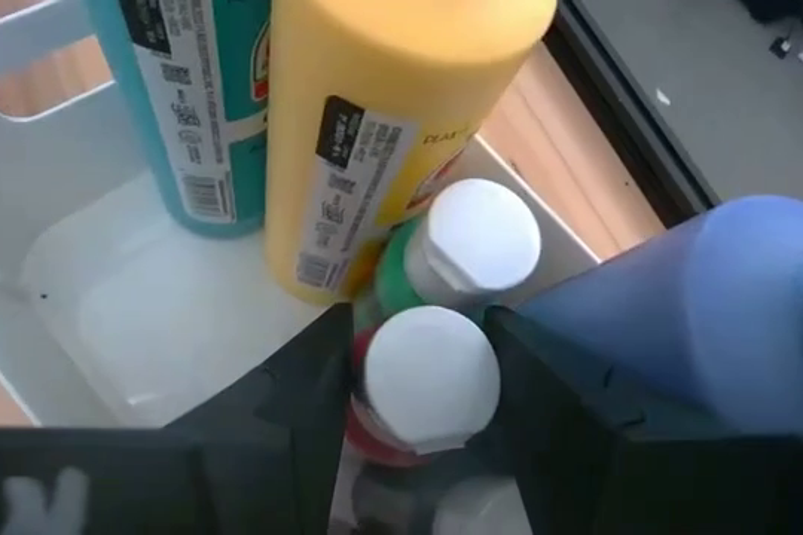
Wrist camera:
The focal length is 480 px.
Q1. Project the fingertip-to-tall teal bottle at (183, 45) vector onto the approach axis: how long is it? Give it in centimetres.
A1. Still 1.4 centimeters.

Q2. Horizontal and vertical move so the jaws point at the tall yellow bottle at (394, 69)? Give it in centimetres.
A2. Move the gripper 0.8 centimeters to the left and 5.8 centimeters up.

Q3. Estimate the distance between the fingertips and the white cap at (475, 247). Give it in centimetres.
A3. About 2.7 centimeters straight-line.

